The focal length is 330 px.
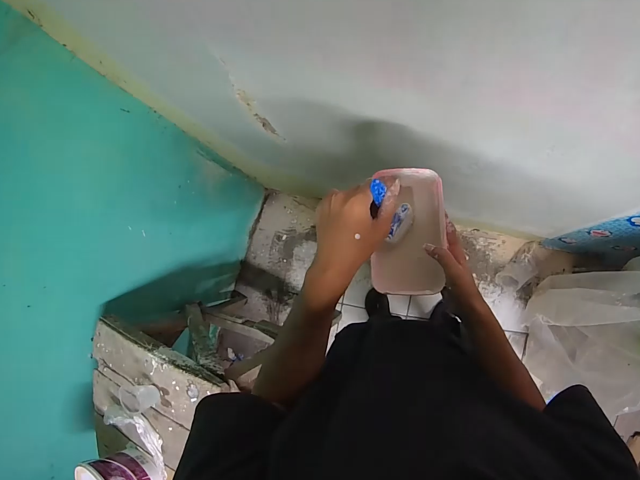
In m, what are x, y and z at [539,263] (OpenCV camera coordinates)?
(1.018, 0.118, 1.298)

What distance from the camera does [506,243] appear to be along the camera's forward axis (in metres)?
1.38

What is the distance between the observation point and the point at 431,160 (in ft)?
2.52

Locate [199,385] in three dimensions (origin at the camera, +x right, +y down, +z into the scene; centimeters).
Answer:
(-26.6, 31.5, 63.8)

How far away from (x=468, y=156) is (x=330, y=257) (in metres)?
0.49

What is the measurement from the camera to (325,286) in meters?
0.39

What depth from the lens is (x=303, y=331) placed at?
39.1 cm

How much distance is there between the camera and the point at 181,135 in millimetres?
941

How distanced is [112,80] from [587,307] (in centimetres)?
146.4

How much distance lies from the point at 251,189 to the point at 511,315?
1348 millimetres

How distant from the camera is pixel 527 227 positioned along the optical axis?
3.451 ft

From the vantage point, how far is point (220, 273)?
1458 mm

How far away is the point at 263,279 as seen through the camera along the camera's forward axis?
66.14 inches

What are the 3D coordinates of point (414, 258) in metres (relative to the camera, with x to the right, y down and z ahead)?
(0.146, 0.029, 0.499)

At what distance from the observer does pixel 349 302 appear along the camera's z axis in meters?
1.52

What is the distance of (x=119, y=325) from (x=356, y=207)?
0.73 m
